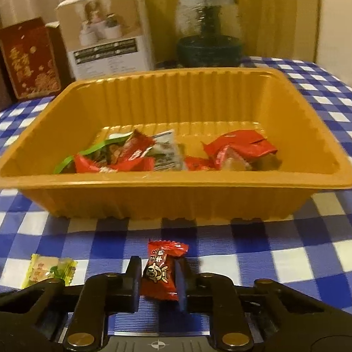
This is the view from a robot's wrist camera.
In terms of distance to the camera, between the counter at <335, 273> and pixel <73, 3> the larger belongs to pixel <73, 3>.
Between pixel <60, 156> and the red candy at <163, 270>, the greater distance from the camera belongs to pixel <60, 156>.
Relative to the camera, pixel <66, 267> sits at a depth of 175 millimeters.
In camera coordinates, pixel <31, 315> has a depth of 57 millimeters.
